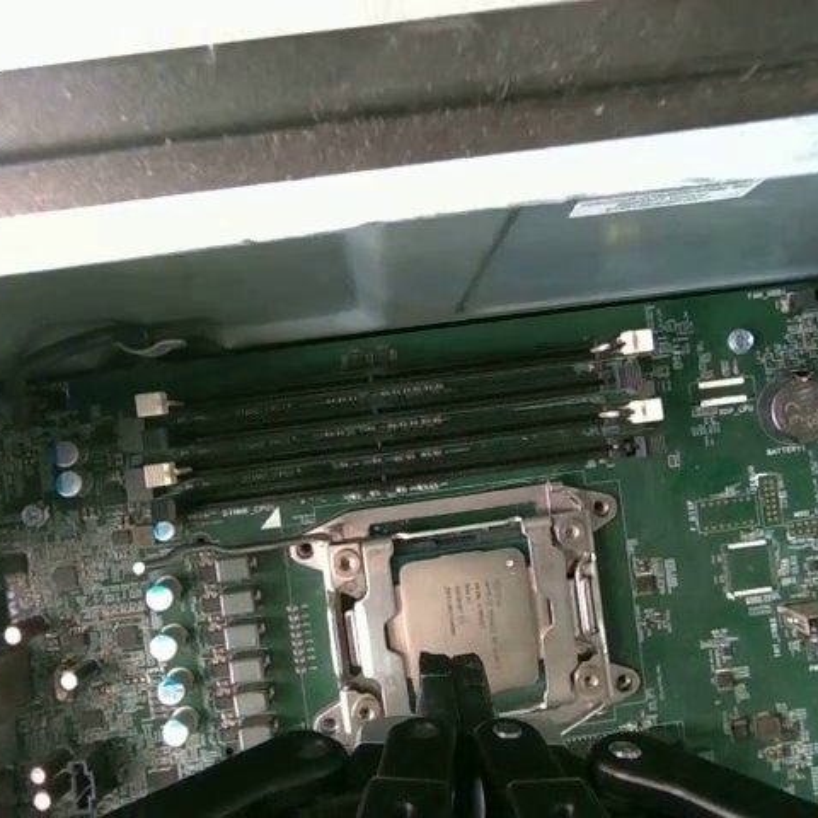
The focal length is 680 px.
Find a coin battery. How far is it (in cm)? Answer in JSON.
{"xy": [801, 408], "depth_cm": 20.9}
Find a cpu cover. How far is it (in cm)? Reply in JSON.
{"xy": [576, 549], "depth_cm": 20.8}
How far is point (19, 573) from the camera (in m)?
0.21
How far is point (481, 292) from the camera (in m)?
0.17
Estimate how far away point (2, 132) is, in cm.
6.1
